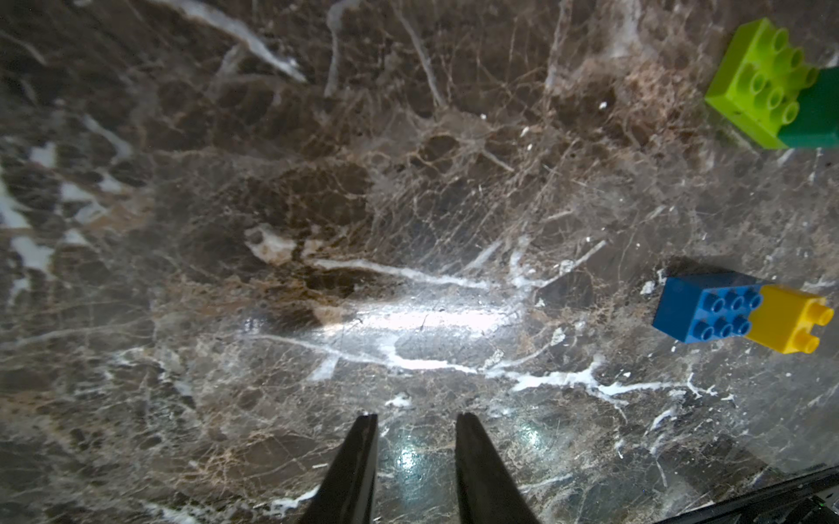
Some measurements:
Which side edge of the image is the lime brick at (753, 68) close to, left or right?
right
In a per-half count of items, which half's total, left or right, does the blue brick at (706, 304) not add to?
left
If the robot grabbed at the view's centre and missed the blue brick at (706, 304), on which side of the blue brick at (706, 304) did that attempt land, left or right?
left
